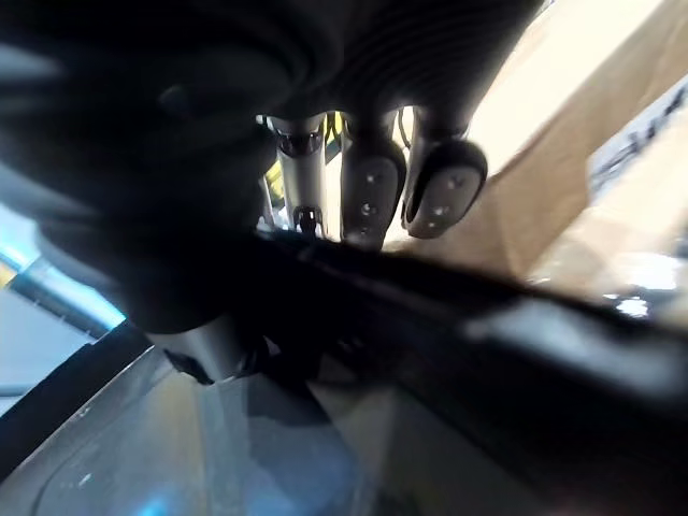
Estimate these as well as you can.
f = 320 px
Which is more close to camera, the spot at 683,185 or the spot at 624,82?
The spot at 624,82.
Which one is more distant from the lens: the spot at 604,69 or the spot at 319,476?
The spot at 604,69.
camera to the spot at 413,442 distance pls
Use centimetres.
6.1 centimeters.
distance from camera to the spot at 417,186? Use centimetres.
10.1 centimeters.
